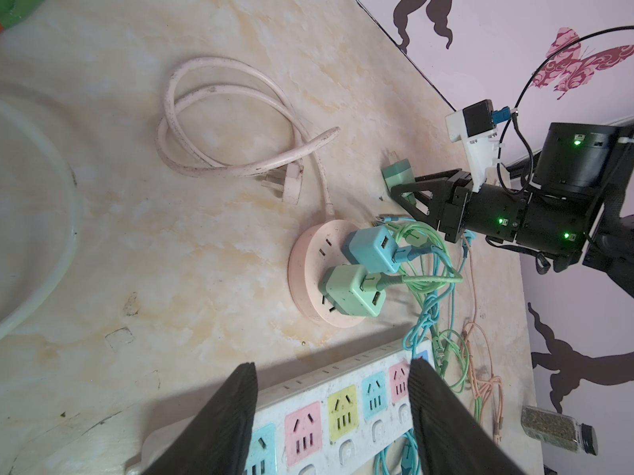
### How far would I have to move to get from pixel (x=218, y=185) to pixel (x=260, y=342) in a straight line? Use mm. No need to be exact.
I get 132mm.

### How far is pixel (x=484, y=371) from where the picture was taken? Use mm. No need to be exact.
I'd say 475mm.

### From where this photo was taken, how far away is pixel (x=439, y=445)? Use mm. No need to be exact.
Pixel (x=439, y=445) sits about 73mm away.

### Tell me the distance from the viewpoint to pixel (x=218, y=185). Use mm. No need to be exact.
Depth: 233mm.

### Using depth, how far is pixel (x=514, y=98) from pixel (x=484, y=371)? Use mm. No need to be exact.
About 569mm.

